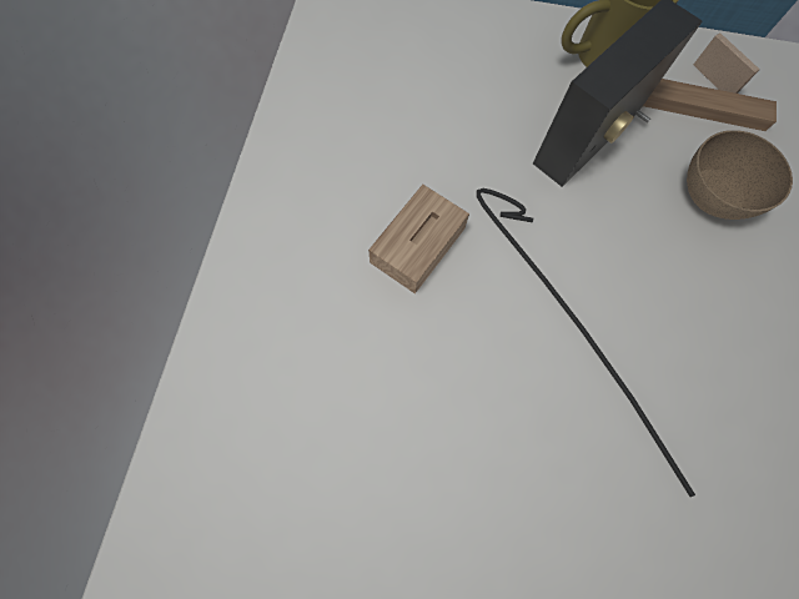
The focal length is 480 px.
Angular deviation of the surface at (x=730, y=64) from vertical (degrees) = 0
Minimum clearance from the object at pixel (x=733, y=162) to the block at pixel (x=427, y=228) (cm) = 20.3
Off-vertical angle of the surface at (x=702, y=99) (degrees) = 89
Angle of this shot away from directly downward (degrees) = 19
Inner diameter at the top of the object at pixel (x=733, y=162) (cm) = 7.9
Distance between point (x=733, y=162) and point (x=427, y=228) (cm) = 30.2
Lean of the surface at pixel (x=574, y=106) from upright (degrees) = 0
